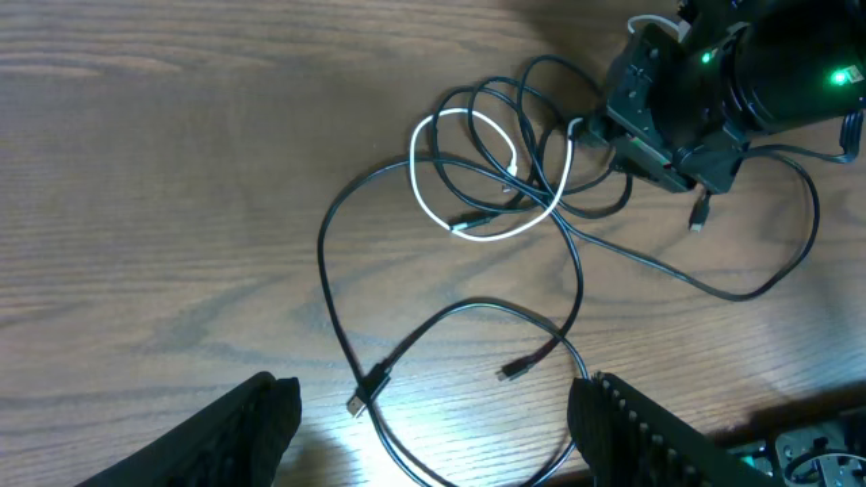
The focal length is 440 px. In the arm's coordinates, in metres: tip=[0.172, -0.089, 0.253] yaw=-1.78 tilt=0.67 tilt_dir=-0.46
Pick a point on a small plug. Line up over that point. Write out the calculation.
Small plug: pixel (376, 379)
Where the gripper would land: (371, 348)
Gap right in the image ≈ 0.005 m
Gap up in the image ≈ -0.023 m
Image right, in the arm's axes = (cos(yaw), sin(yaw)) = (cos(-1.78), sin(-1.78)) = (-0.208, -0.978)
Image up, in the arm's axes = (-sin(yaw), cos(yaw)) = (0.978, -0.208)
Move = gap right · image right + gap up · image up = 0.005 · (-0.208, -0.978) + (-0.023) · (0.978, -0.208) = (-0.024, 0.000) m
Goal = tip + move = (0.172, -0.089) + (-0.024, 0.000) = (0.148, -0.089) m
Length of the move = √((-0.024)² + 0.000²) = 0.024 m
Lined up before the move (within 0.02 m)? 0.024 ≥ 0.02, so no
